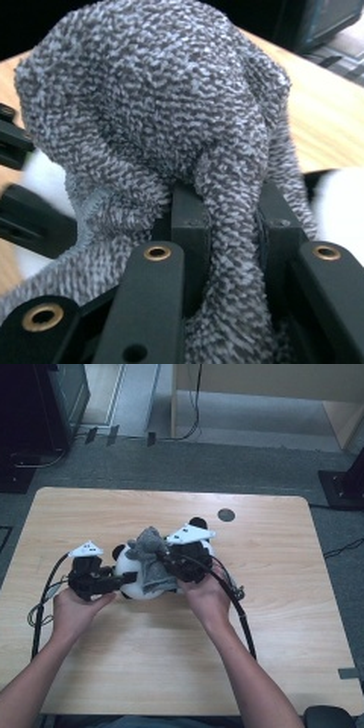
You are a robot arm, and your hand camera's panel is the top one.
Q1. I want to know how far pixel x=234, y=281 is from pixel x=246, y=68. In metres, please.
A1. Approximately 0.060 m

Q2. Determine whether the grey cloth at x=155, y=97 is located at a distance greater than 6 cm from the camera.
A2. Yes

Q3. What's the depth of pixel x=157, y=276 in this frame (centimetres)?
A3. Approximately 6.3 cm

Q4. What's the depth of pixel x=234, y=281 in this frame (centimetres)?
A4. Approximately 7.4 cm

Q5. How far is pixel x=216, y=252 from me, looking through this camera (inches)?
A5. Approximately 3.1 in

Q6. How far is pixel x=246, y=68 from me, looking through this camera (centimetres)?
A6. Approximately 9.5 cm

